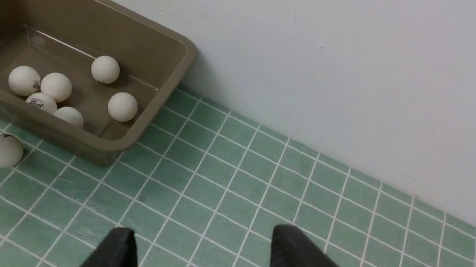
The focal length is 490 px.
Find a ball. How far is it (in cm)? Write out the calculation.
Position in the image: (122, 107)
Endpoints: (108, 107), (137, 107)
Apparent span = 137 - 108 = 29 px
True span ≈ 3.8 cm
Distance from the camera = focal length · true span / apparent span = 490 · 3.8 / 29 = 64.2 cm
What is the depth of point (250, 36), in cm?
62.8
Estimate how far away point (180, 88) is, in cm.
73.8
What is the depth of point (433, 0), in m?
0.502
